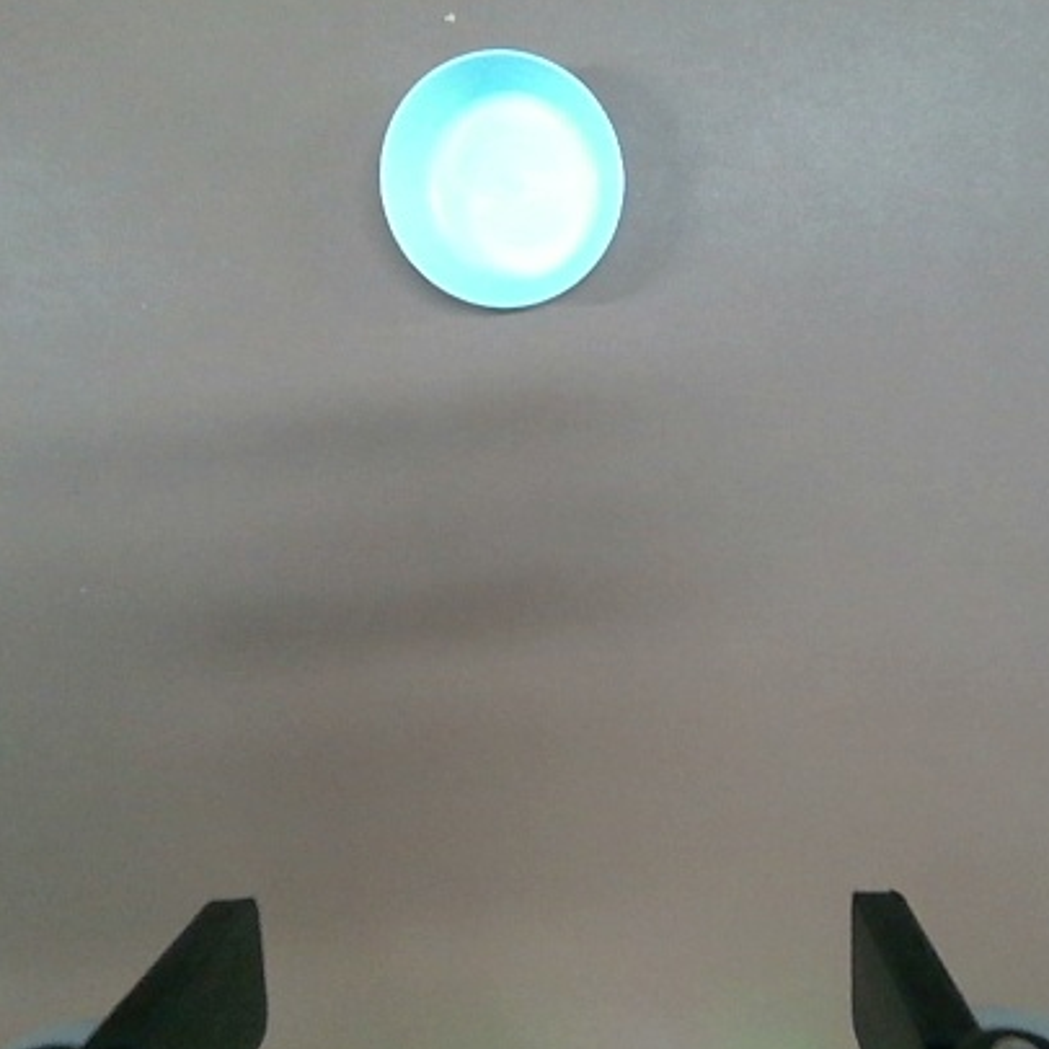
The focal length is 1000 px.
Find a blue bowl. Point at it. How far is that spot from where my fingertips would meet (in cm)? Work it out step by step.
Where the fingertips would meet: at (558, 910), depth ≈ 16.4 cm
Blue bowl: at (502, 176), depth ≈ 52.5 cm
Forward = object depth - fingertip depth = 52.5 - 16.4 = 36.1 cm
Right of the fingertips ≈ -5.3 cm
Down from the fingertips ≈ -25.4 cm
Distance = √(forward² + right² + down²) = √(36.1² + (-5.3)² + (-25.4)²) = 44.5 cm
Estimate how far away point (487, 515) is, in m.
0.572
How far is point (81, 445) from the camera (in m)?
0.566
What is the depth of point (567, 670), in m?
0.593
